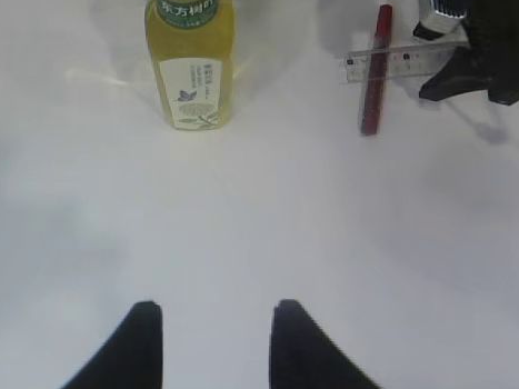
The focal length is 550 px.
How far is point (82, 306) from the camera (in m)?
0.448
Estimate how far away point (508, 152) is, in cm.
47.6
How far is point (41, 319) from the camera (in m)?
0.446
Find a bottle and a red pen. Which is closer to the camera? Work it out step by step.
Bottle: pixel (189, 12), depth ~ 33.7 cm
Red pen: pixel (385, 25), depth ~ 50.5 cm
Comparison: 33.7 < 50.5
Answer: bottle
